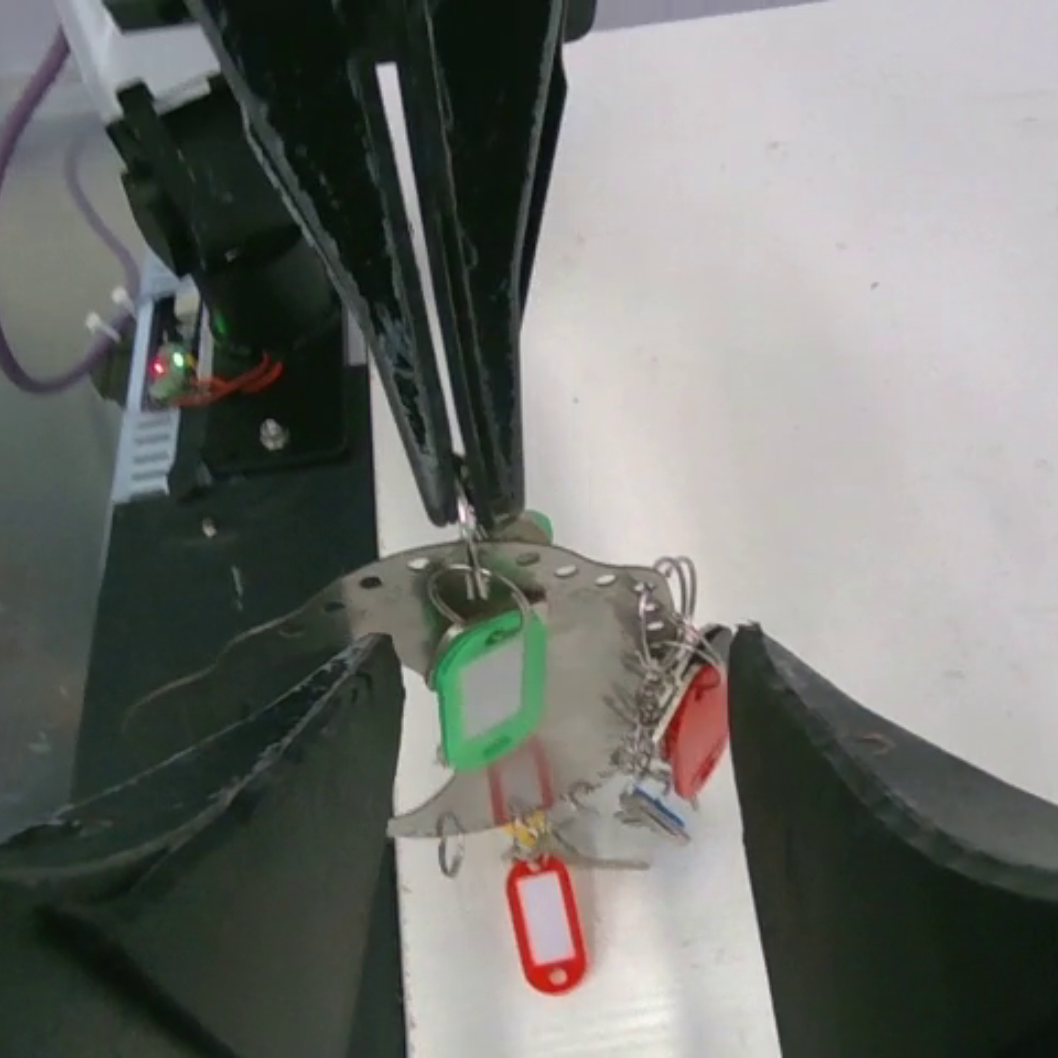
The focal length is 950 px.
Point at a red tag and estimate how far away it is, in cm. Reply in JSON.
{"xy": [541, 902], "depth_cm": 32.5}
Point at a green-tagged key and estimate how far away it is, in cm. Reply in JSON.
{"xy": [490, 671], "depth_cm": 17.0}
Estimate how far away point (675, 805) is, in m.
0.355
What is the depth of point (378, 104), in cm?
10.9
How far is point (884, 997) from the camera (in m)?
0.075
